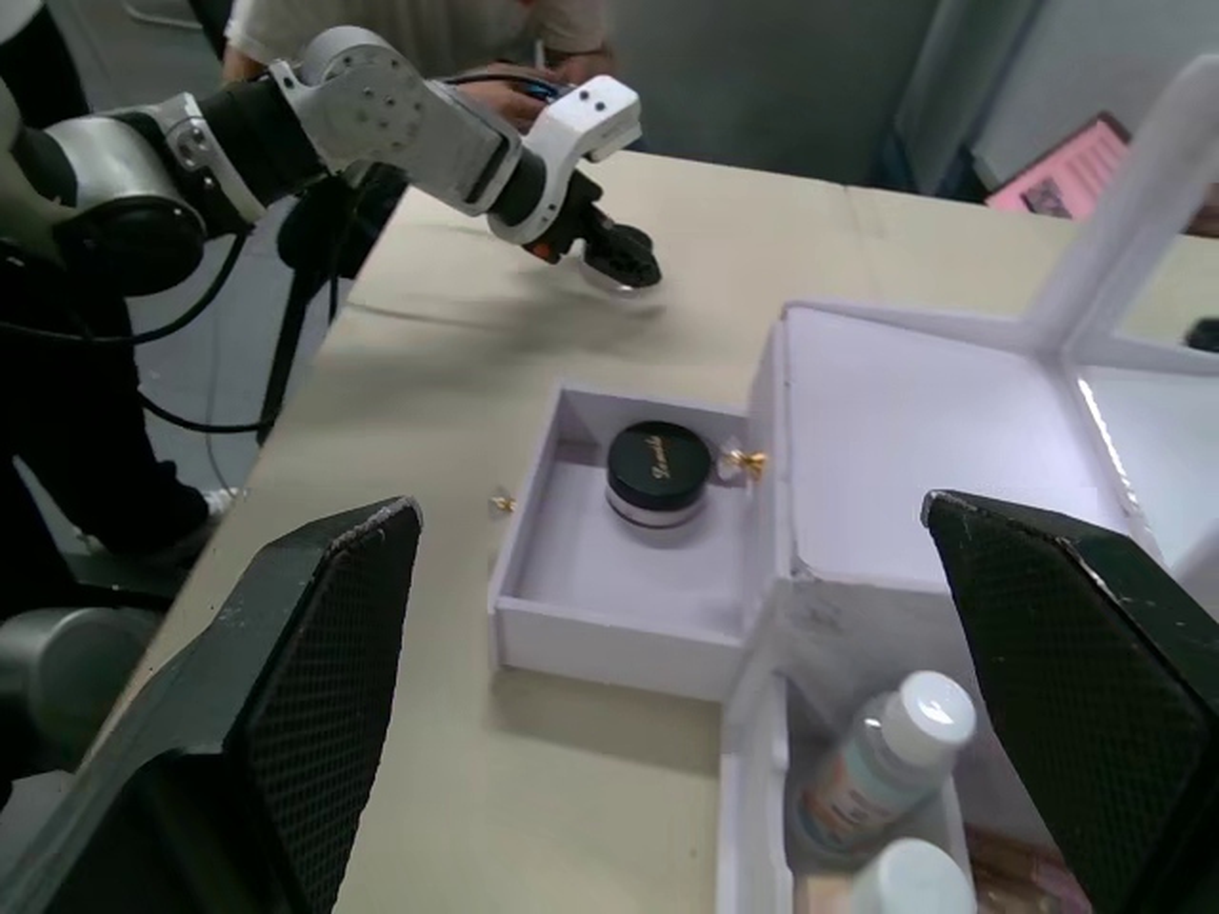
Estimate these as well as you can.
Q1. Is the width of the small round black compact above 68 millimeters? Answer yes or no.
A1. no

Q2. Where along the depth axis is the small round black compact, counting from the camera? Reply in plain English.
A2. I'd say 374 millimeters.

